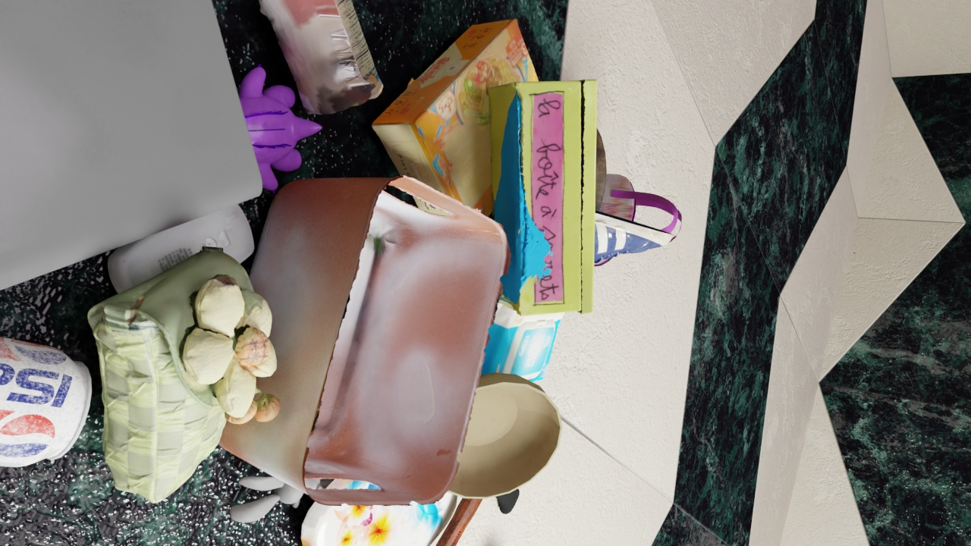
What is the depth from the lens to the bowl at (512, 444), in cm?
75.1
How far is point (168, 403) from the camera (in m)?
0.445
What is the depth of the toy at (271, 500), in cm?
65.4
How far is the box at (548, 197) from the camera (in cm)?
68.8
